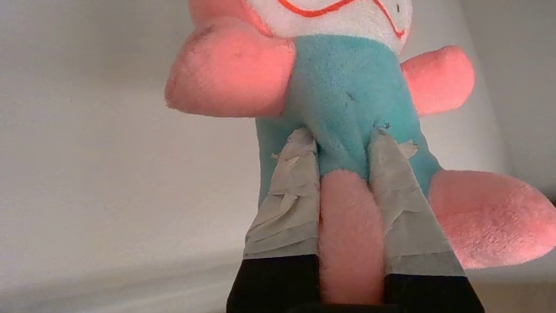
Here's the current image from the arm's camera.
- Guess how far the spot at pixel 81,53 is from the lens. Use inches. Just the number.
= 11.1
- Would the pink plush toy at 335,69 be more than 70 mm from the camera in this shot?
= yes
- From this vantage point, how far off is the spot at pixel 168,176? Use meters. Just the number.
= 0.279
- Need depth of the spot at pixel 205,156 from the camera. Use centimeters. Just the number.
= 30.0
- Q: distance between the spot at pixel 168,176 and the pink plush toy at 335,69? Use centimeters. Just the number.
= 18.7
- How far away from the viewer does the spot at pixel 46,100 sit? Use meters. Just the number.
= 0.257
